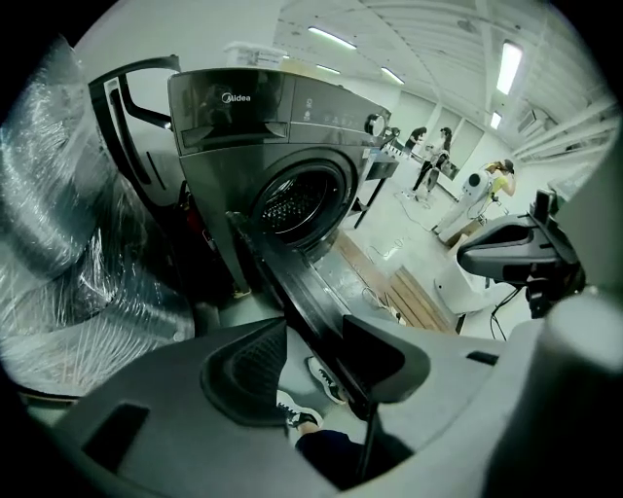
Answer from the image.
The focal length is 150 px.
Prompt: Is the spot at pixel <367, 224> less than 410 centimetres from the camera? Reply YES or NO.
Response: YES.

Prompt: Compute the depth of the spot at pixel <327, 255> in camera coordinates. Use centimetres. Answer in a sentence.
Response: The distance between the lens and the spot at pixel <327, 255> is 101.0 centimetres.

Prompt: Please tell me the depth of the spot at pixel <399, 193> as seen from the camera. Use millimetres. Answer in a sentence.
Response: In camera coordinates, the spot at pixel <399, 193> has a depth of 2651 millimetres.

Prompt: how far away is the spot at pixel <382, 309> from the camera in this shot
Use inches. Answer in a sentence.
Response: The z-distance from the camera to the spot at pixel <382, 309> is 33.6 inches.

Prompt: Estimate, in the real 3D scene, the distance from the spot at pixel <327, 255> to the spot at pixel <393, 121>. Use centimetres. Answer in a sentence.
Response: The segment joining the spot at pixel <327, 255> and the spot at pixel <393, 121> has a length of 596.1 centimetres.

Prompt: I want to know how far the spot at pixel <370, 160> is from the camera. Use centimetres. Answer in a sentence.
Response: Relative to the camera, the spot at pixel <370, 160> sits at a depth of 47.4 centimetres.

